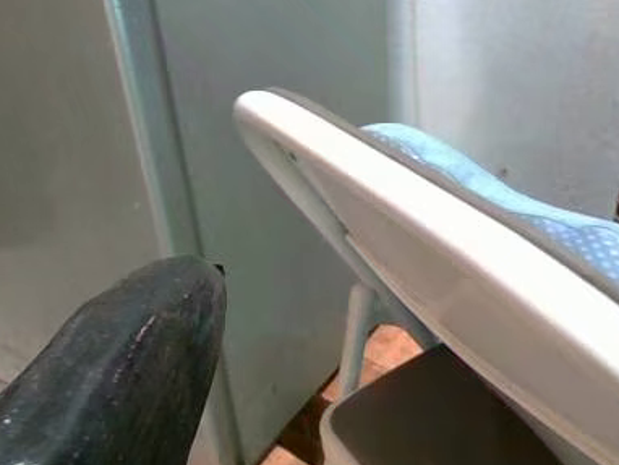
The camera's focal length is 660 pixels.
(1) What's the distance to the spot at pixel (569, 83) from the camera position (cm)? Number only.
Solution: 71.1
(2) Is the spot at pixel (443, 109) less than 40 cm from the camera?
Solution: No
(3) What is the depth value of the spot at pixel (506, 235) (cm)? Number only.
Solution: 22.8
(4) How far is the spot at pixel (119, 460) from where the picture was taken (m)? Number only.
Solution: 0.066
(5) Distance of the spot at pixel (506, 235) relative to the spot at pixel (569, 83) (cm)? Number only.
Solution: 55.7
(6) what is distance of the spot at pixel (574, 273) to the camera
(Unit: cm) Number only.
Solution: 20.7
